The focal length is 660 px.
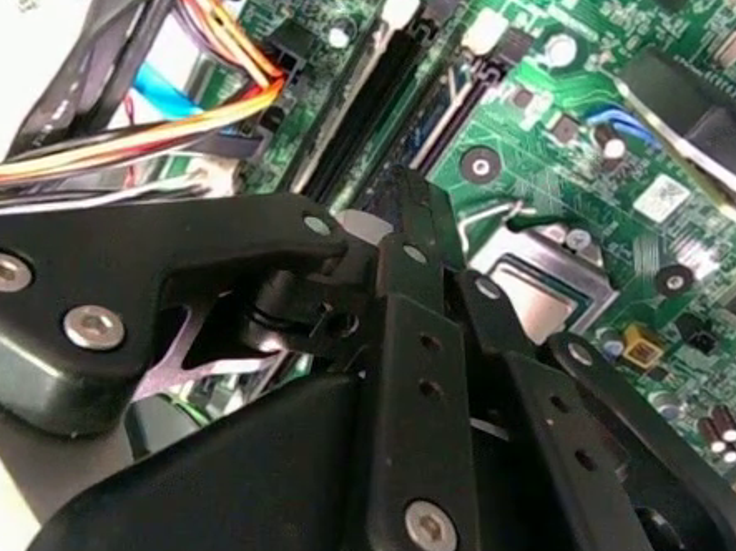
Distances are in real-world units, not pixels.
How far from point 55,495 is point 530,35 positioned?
139 mm

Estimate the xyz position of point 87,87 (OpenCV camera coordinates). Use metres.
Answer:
(-0.059, -0.039, 0.135)

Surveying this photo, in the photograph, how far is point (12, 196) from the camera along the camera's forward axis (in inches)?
5.91

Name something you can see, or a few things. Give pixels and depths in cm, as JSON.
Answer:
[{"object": "ram", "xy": [444, 112], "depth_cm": 17.9}]

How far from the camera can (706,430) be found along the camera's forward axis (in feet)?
0.780

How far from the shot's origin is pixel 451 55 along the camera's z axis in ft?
0.555

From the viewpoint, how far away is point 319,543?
6.7 cm

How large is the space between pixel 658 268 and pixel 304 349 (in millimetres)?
140

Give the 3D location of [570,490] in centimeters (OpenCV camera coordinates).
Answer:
(2.5, 2.6, 8.1)

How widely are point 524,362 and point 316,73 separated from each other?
0.110 metres

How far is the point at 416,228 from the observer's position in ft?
0.482

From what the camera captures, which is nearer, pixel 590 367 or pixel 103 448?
pixel 103 448

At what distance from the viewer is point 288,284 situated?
0.113 meters

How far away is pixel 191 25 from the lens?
136 millimetres

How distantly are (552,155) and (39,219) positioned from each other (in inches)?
5.72

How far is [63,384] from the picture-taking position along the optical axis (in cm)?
6.8

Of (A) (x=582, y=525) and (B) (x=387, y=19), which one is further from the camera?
(B) (x=387, y=19)

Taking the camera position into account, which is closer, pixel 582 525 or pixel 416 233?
pixel 582 525
